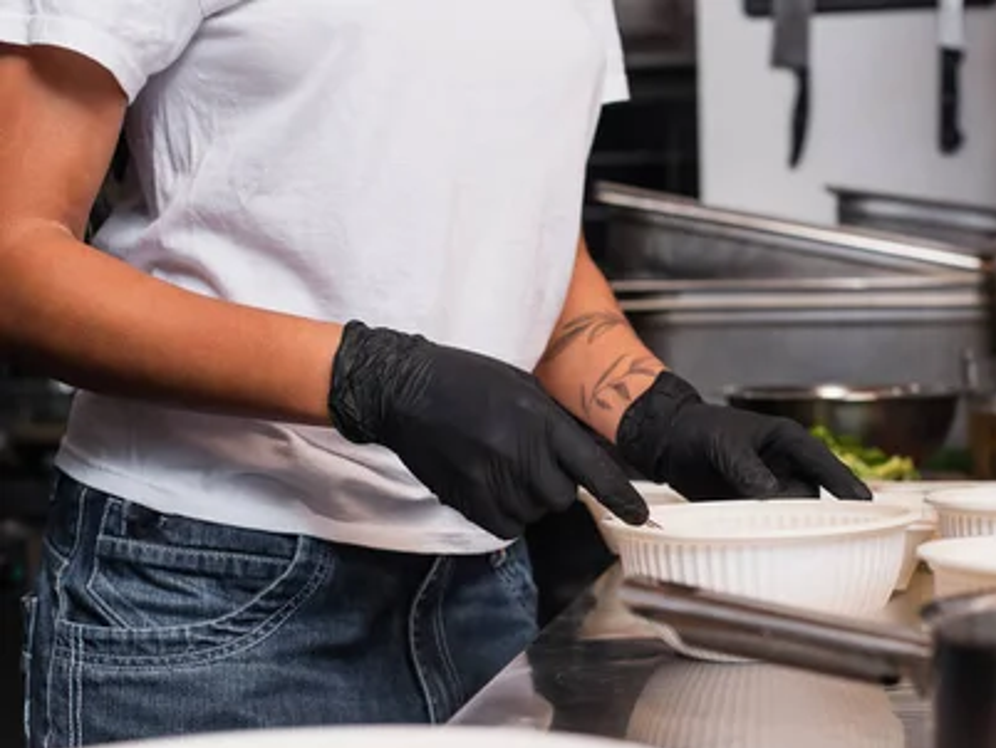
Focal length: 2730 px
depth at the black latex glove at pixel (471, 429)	146 centimetres
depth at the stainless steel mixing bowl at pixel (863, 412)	225 centimetres
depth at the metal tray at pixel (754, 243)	272 centimetres
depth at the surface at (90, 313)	150 centimetres
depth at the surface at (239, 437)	162 centimetres
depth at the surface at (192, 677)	159 centimetres
